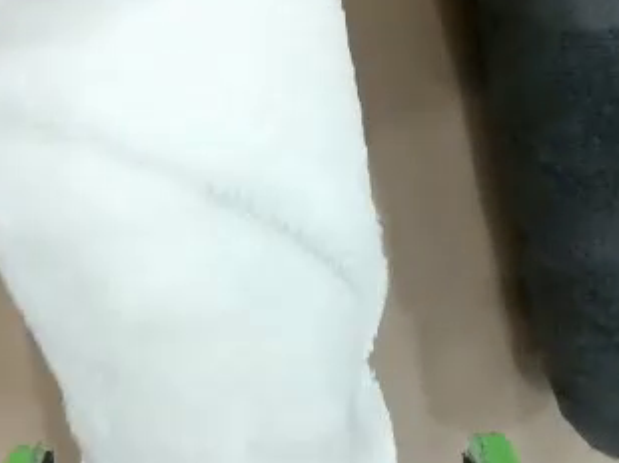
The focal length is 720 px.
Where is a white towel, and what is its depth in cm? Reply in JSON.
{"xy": [154, 110], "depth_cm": 11.7}
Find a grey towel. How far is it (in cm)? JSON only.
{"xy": [598, 46], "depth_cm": 18.5}
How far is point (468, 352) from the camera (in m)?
0.26
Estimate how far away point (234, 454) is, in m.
0.14
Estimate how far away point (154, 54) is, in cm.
11.6
